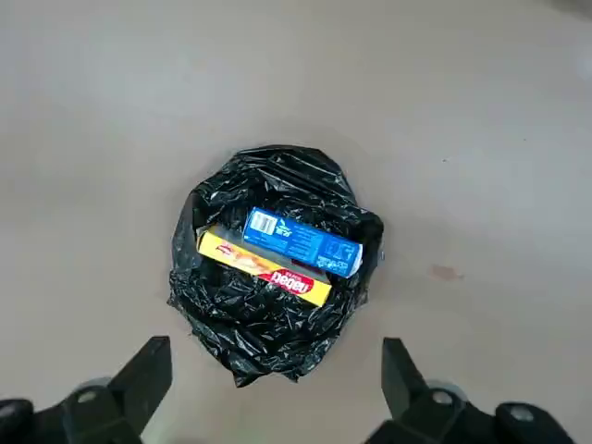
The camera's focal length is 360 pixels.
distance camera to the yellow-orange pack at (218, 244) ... 20.0 inches
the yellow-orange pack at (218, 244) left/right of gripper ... left
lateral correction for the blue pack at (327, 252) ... right
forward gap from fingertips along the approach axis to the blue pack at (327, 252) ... 15.6 inches
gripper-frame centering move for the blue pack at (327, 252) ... 1.9 inches right, then 1.5 inches down
